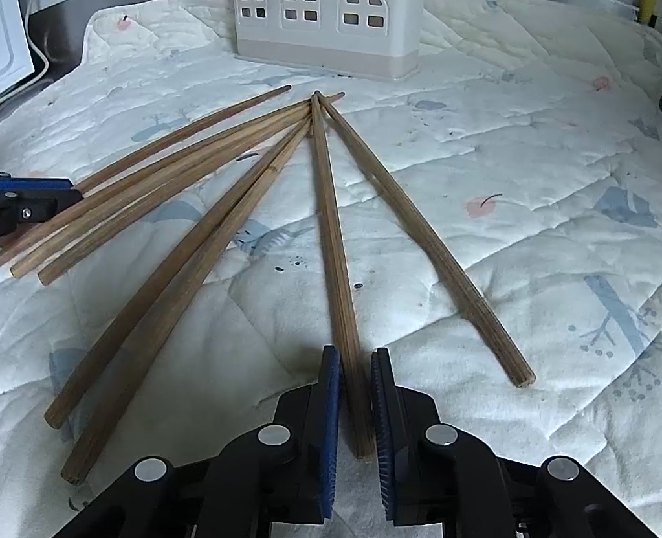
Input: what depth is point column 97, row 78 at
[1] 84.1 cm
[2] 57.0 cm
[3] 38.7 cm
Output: [3]
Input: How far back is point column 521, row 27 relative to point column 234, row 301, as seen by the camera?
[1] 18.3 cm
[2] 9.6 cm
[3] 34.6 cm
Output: [1]
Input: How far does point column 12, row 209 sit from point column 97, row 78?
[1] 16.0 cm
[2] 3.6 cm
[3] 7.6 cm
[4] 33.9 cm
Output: [4]
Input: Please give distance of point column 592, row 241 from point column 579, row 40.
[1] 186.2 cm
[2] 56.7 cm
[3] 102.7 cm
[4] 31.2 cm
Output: [4]
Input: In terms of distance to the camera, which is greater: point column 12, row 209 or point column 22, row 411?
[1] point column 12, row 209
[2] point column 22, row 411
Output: [1]
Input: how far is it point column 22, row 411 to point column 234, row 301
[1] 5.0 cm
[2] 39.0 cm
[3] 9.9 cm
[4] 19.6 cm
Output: [3]
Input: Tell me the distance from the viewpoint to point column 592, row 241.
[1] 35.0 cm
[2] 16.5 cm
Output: [2]
